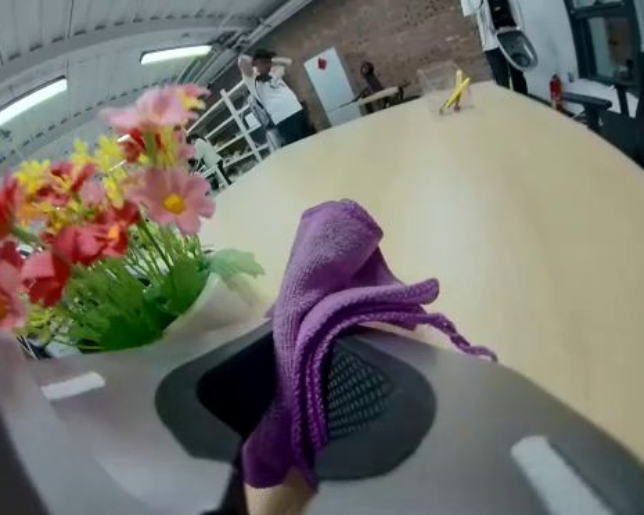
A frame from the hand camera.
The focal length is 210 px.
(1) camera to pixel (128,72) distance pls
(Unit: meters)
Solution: It's 1.661 meters away.
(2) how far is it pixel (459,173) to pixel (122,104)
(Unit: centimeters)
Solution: I'd say 516.9 centimeters.
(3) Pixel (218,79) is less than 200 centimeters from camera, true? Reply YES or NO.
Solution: NO
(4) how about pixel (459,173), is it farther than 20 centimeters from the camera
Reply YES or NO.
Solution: YES
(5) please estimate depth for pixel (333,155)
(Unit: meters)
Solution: I'd say 0.516 meters.
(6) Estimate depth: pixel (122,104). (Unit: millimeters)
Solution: Looks like 2226 millimeters.
